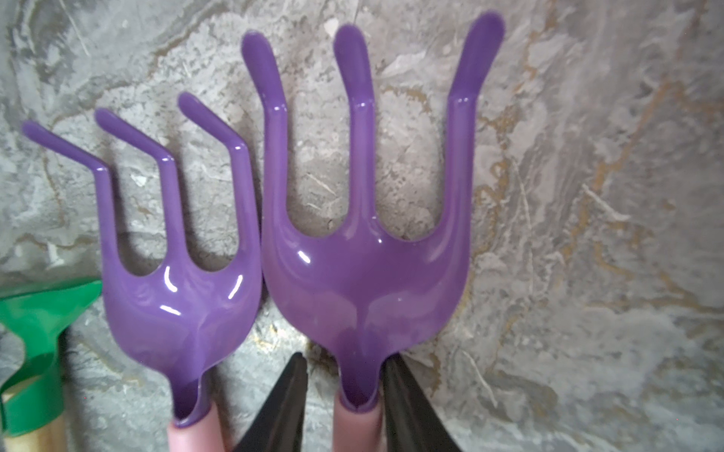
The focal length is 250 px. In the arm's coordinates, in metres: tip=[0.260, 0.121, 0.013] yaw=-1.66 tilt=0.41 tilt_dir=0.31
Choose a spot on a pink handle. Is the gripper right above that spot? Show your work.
Pink handle: pixel (358, 432)
Going straight down, the gripper lands at: (349, 366)
Offset right in the picture ~ 0.005 m
Offset up in the picture ~ -0.013 m
Picture right, in the arm's axes = (cos(yaw), sin(yaw)) = (cos(-1.66), sin(-1.66)) = (-0.089, -0.996)
Picture up, in the arm's axes = (-sin(yaw), cos(yaw)) = (0.996, -0.089)
Move = offset right * picture right + offset up * picture up = 0.005 * (-0.089, -0.996) + (-0.013) * (0.996, -0.089) = (-0.013, -0.004) m
Target = tip + move = (0.260, 0.121) + (-0.013, -0.004) = (0.247, 0.117) m
Length of the move = sqrt((-0.013)**2 + (-0.004)**2) = 0.014 m
Lined up (within 0.02 m)? 0.014 < 0.02, so yes
